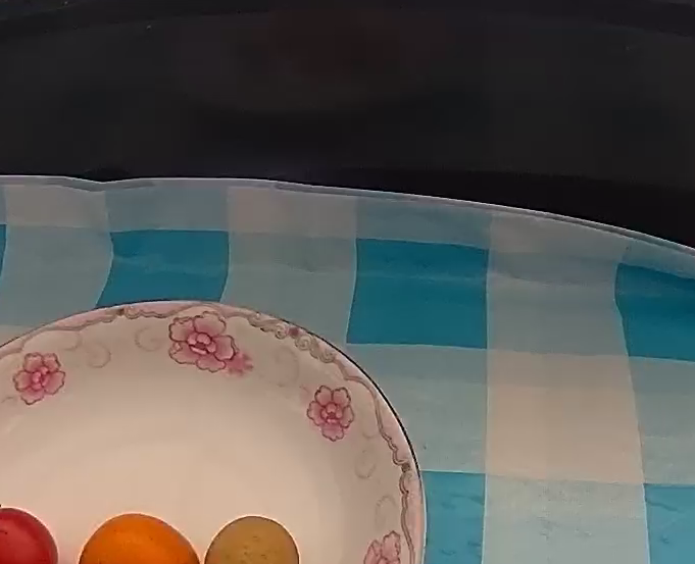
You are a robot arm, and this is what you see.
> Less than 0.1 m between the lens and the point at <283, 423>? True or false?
false
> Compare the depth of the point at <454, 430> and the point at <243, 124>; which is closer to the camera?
the point at <454, 430>
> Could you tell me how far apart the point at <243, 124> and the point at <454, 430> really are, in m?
~0.147 m
